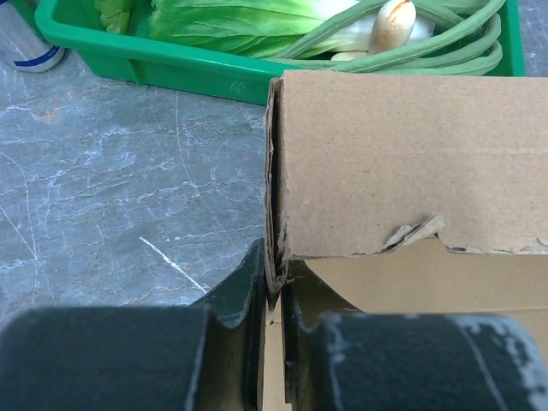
Question: Pixel (257, 166) is how far from pixel (327, 92)?
A: 33 centimetres B: 19 centimetres
Answer: B

Question: How far into the scene is pixel (327, 92), counting from the camera?
A: 5 centimetres B: 20 centimetres C: 41 centimetres D: 10 centimetres
Answer: D

Question: From the camera, how far is pixel (257, 166)?
A: 9 centimetres B: 29 centimetres C: 13 centimetres D: 19 centimetres
Answer: B

